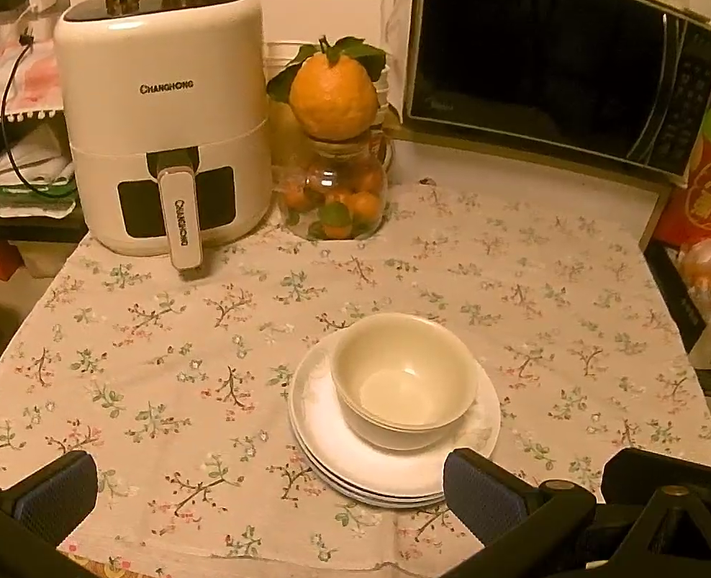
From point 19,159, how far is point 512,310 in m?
0.868

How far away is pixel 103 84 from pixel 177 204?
0.486 feet

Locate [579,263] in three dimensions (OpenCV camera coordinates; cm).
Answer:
(31.8, -4.0, 70.8)

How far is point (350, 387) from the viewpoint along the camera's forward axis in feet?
1.406

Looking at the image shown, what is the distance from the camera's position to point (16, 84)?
753 mm

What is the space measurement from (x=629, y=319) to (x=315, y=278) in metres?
0.407

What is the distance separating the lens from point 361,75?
55.9 centimetres

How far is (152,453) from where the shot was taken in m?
0.409

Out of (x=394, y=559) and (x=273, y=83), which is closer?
(x=394, y=559)

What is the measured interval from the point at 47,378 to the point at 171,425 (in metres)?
0.146

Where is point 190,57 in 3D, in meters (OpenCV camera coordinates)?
(-0.154, -0.231, 0.474)

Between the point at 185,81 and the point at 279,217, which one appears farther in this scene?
the point at 279,217

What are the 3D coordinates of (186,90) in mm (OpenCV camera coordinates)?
(-164, -203, 493)

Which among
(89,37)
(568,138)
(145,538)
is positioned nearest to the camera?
(145,538)

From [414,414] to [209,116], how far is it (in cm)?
35.9

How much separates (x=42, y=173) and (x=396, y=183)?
2.054ft

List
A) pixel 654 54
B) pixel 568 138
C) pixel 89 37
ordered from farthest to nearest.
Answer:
1. pixel 568 138
2. pixel 654 54
3. pixel 89 37

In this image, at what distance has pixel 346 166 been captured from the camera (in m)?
0.640

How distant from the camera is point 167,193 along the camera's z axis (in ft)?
1.623

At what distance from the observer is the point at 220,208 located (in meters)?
0.596

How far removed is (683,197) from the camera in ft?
2.935

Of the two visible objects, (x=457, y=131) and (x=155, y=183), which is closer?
(x=155, y=183)

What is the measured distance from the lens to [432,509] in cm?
40.2
